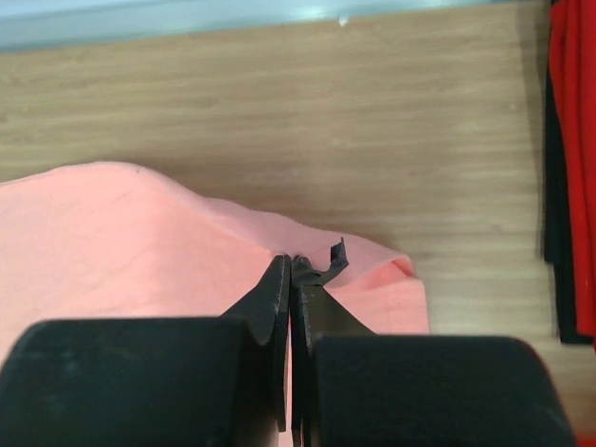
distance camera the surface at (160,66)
approximately 263 millimetres
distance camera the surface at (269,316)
approximately 87 millimetres
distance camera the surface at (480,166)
approximately 228 millimetres
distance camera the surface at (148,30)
approximately 273 millimetres
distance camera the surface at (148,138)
approximately 262 millimetres
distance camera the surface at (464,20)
approximately 233 millimetres
